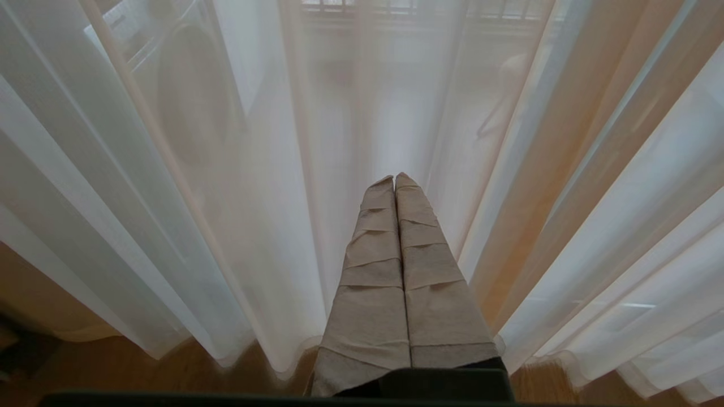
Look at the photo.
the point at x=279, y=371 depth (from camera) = 105.4 centimeters
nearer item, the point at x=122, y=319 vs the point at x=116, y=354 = The point at x=122, y=319
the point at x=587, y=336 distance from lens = 96.3 centimeters
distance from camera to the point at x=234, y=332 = 108.6 centimeters
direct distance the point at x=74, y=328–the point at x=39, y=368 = 18.0 centimeters
